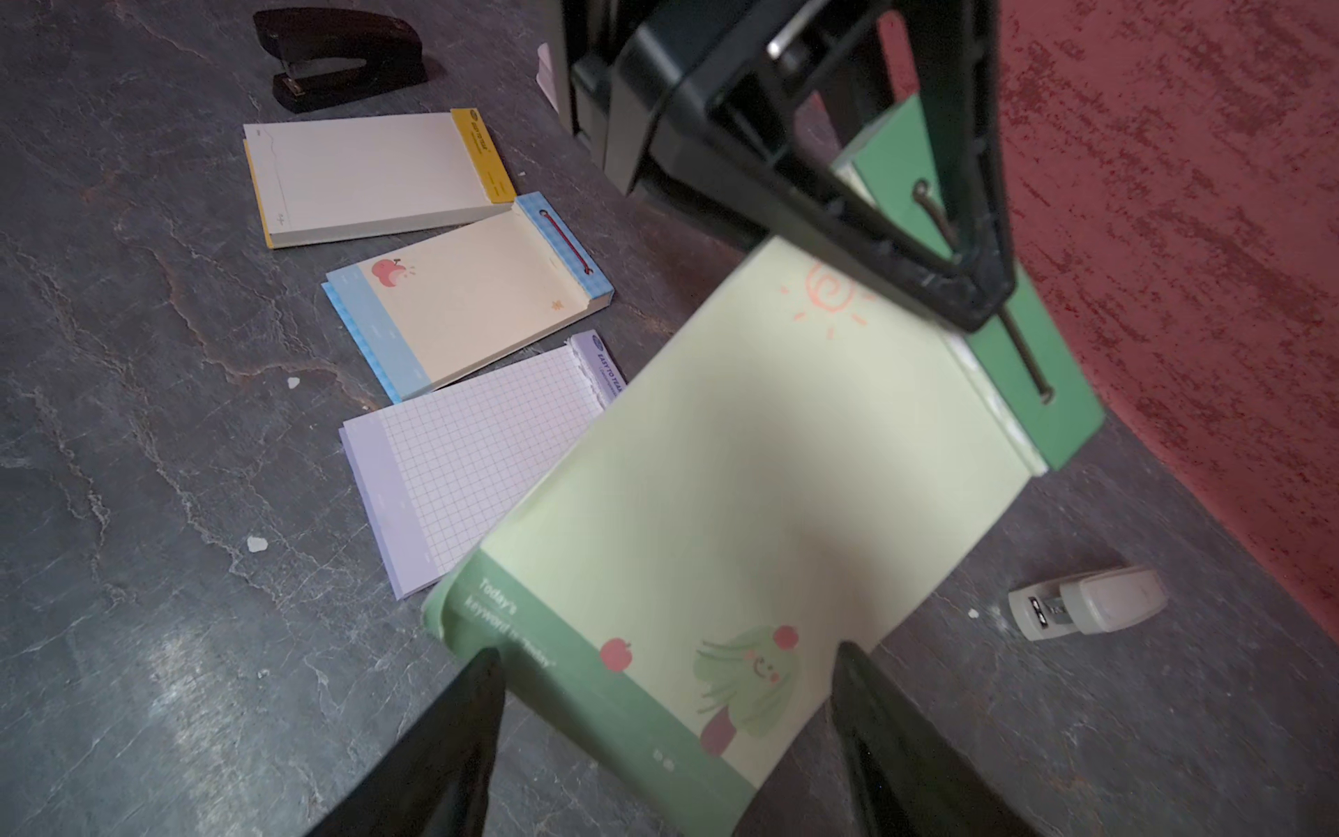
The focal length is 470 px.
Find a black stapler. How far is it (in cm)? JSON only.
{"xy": [351, 56], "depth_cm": 33.3}
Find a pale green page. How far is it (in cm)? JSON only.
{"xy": [797, 469], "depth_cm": 10.7}
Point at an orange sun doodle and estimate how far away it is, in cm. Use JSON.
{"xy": [834, 294], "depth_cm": 10.1}
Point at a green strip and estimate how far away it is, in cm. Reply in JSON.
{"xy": [481, 608], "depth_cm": 9.5}
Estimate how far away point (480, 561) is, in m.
0.09
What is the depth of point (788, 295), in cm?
9.9
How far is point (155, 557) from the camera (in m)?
0.20
